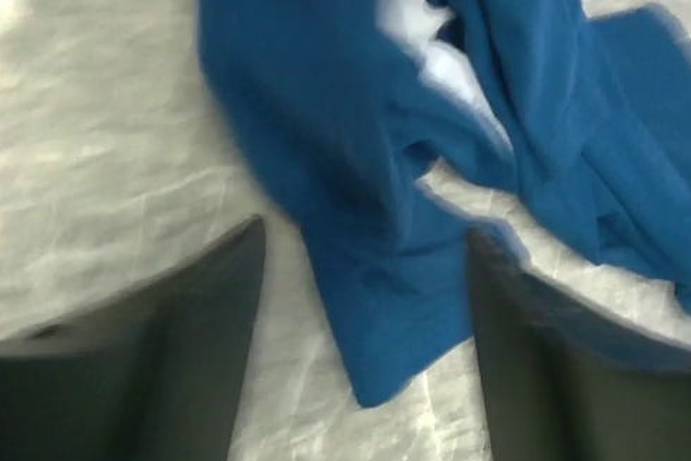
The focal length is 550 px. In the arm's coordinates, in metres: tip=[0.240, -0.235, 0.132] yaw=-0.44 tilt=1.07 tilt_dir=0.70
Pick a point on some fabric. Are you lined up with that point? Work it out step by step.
Fabric: pixel (604, 123)
Going straight down, the gripper lands at: (215, 216)
Error right in the picture ≈ 0.252 m
Error up in the picture ≈ 0.058 m
Picture right, in the arm's axes = (cos(yaw), sin(yaw)) = (cos(-0.44), sin(-0.44)) = (0.905, -0.426)
Picture up, in the arm's axes = (-sin(yaw), cos(yaw)) = (0.426, 0.905)
Move = error right × picture right + error up × picture up = 0.252 × (0.905, -0.426) + 0.058 × (0.426, 0.905) = (0.253, -0.055) m
Goal = tip + move = (0.240, -0.235) + (0.253, -0.055) = (0.493, -0.290) m
Length of the move = √(0.253² + (-0.055)²) = 0.259 m
Lined up (within 0.02 m)? 0.259 ≥ 0.02, so no
